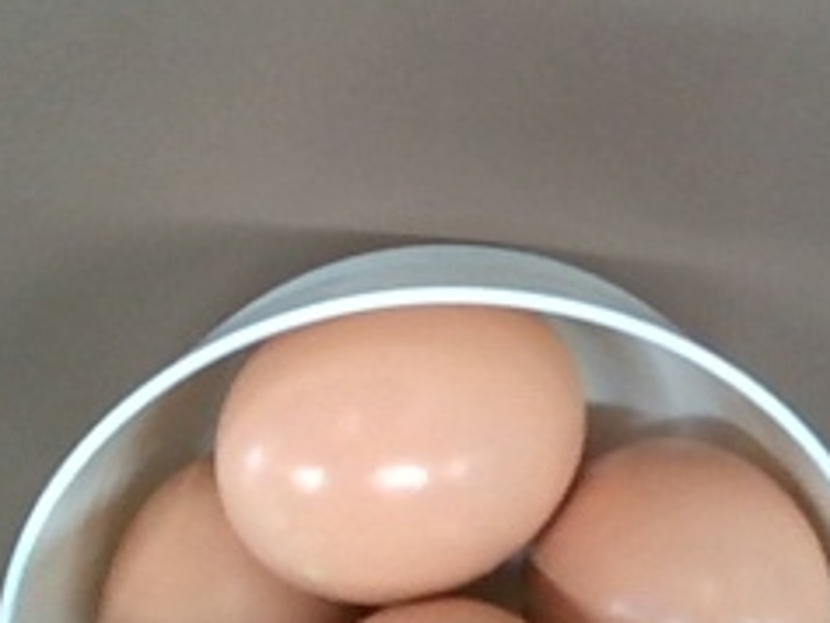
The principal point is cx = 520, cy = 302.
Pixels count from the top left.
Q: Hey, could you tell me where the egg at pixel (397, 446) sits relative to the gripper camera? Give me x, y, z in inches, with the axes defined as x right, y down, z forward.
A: (-0.6, 0.7, 6.4)
